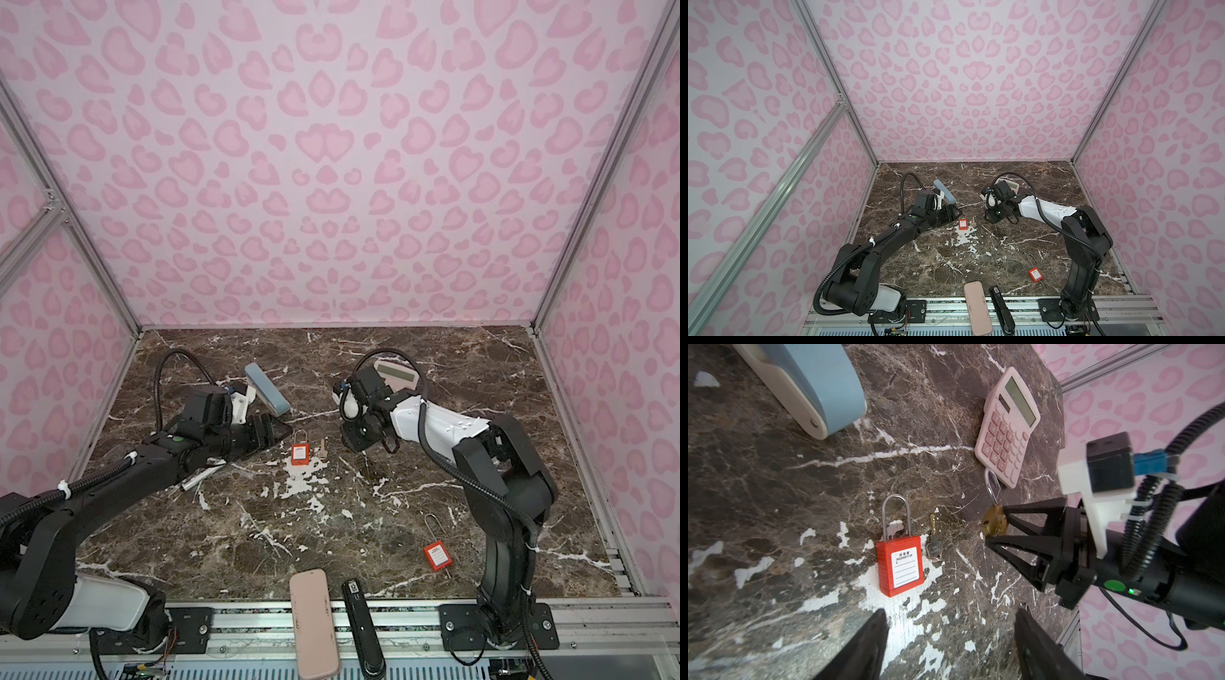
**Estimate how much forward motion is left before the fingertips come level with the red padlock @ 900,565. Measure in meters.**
0.073 m

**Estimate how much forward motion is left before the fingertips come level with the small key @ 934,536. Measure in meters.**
0.127 m

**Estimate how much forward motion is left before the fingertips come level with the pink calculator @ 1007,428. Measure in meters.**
0.276 m

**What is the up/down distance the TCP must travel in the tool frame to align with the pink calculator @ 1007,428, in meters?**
Up by 0.063 m

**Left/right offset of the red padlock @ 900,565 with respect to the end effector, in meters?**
Left by 0.043 m

